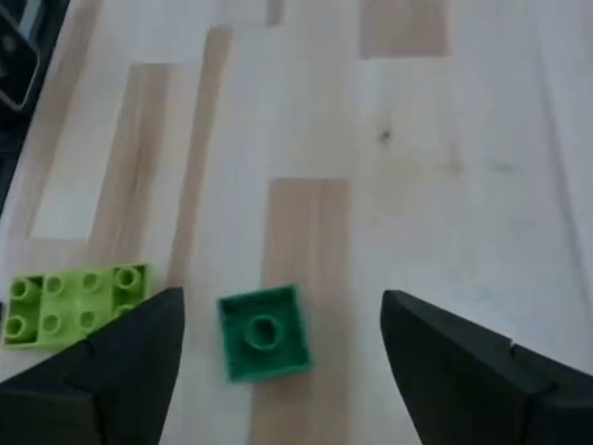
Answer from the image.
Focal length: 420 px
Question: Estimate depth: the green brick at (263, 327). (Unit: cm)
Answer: Looks like 16.5 cm.

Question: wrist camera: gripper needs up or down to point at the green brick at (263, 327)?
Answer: Down, in its own frame.

